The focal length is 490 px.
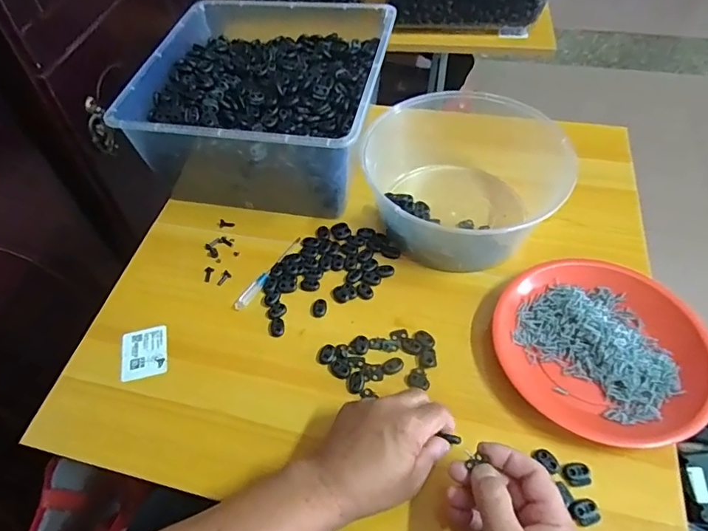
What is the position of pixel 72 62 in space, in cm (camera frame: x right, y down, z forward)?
(-36.0, -26.0, 60.1)

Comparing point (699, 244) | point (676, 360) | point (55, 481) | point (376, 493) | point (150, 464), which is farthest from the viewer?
point (699, 244)

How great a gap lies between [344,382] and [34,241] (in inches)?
17.57

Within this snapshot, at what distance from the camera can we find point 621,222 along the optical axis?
24.25 inches

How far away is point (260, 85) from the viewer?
2.118 feet

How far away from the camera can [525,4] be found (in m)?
0.859

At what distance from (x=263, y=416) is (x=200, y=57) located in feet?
1.677

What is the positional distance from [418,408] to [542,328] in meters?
0.182

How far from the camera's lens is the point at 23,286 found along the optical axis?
1.939 feet

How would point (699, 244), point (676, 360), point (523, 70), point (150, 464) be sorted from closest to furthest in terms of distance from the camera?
point (150, 464), point (676, 360), point (699, 244), point (523, 70)

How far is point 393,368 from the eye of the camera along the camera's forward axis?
50.2 cm

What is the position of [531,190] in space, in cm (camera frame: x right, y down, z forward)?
(21.7, -9.2, 62.3)

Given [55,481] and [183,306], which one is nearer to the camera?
[183,306]

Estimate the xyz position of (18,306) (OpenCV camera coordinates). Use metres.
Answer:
(-0.421, 0.052, 0.587)

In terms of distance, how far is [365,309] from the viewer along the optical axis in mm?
551

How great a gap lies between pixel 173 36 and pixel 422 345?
550mm

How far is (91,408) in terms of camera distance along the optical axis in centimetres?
48.1

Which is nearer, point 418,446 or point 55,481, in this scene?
point 418,446

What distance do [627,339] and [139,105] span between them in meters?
0.621

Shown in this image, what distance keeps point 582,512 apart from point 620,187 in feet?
1.293

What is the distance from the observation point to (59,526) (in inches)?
28.80

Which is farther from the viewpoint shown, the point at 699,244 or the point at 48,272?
the point at 699,244

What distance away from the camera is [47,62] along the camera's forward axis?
22.07 inches
